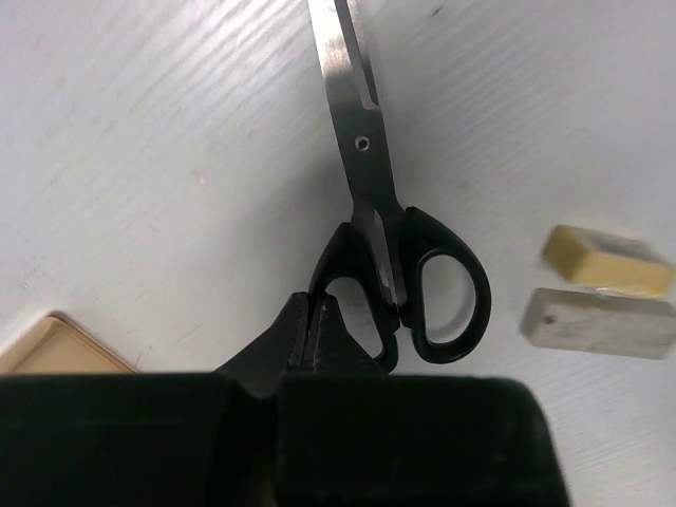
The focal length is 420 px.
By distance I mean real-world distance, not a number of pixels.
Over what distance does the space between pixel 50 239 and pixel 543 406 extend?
220 millimetres

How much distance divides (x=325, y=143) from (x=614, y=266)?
0.327ft

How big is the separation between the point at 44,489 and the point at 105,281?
0.494 feet

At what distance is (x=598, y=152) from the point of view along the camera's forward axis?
0.13 m

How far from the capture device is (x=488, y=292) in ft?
0.49

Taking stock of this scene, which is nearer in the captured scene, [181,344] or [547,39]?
[547,39]

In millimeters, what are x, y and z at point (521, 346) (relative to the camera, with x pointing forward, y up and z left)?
(173, -38, -80)

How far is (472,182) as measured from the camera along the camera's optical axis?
0.457 feet

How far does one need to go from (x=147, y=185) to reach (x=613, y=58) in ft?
0.50

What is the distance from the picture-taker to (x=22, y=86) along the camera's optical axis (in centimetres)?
12.8

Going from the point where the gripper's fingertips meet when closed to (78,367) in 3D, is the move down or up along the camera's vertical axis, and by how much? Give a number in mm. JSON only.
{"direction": "down", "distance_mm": 33}

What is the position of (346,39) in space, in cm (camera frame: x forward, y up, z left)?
(11.5, 6.1, -0.5)

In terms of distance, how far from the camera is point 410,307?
151mm

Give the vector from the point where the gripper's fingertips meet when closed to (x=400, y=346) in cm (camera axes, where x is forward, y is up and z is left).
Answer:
(2.6, -2.1, -3.5)

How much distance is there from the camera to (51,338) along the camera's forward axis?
177 millimetres

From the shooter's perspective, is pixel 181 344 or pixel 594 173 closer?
pixel 594 173

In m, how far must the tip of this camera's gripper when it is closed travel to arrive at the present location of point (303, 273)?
0.01

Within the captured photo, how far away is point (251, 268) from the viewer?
0.16 m

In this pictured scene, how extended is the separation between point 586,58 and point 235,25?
4.06 inches

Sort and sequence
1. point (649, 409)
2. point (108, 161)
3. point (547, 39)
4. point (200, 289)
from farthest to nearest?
1. point (649, 409)
2. point (200, 289)
3. point (108, 161)
4. point (547, 39)

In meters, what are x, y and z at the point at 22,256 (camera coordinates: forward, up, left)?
(0.158, 0.001, 0.118)

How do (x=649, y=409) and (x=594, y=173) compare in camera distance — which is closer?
(x=594, y=173)

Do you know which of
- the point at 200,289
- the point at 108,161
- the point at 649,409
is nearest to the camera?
the point at 108,161

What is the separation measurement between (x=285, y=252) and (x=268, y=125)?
4.6 cm

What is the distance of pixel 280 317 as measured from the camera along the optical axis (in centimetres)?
11.9

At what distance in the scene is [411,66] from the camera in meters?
0.12

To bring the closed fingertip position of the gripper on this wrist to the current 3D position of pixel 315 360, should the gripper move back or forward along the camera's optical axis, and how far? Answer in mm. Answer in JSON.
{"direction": "back", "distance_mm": 63}
